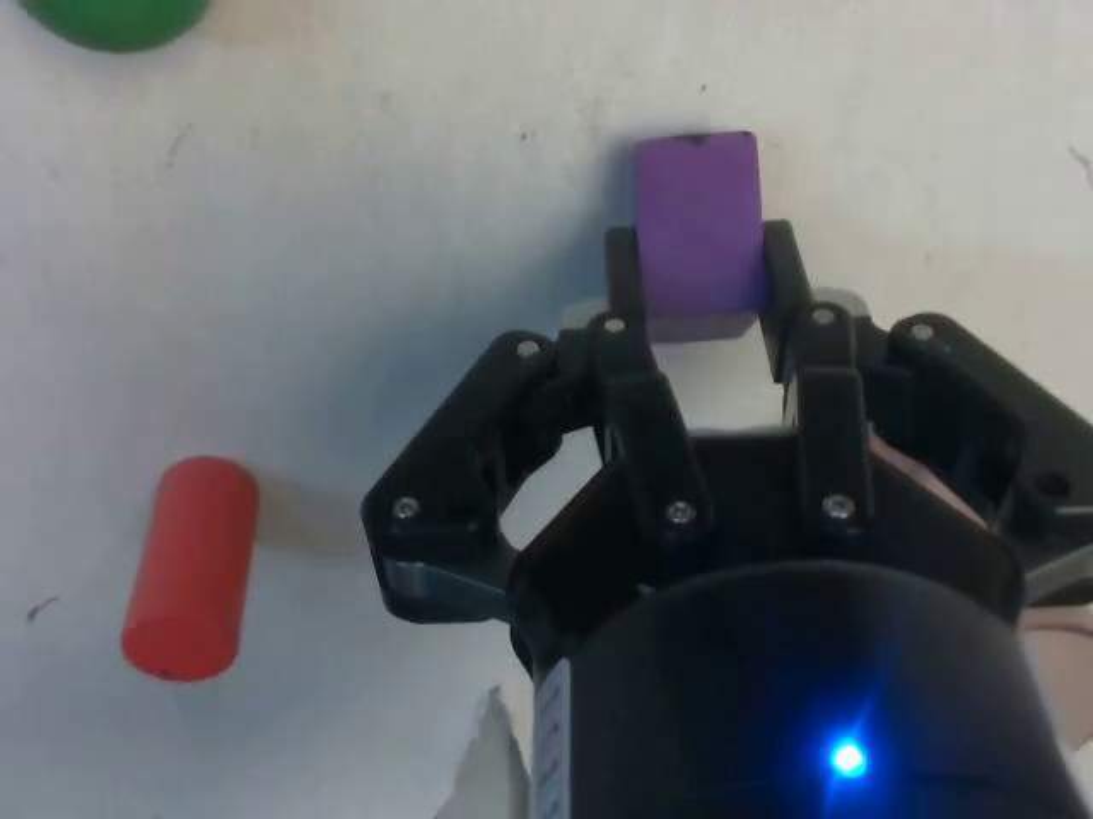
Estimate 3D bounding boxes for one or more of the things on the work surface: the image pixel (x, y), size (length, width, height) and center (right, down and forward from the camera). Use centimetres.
red cylinder: [188, 592]; [2.7, 2.5, 6.0]; [-9.5, 4.0, 28.6] cm

